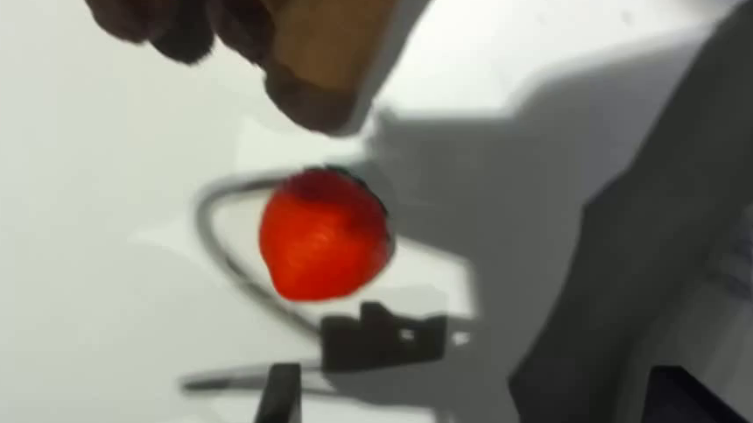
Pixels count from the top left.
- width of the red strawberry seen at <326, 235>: 4.4 centimeters
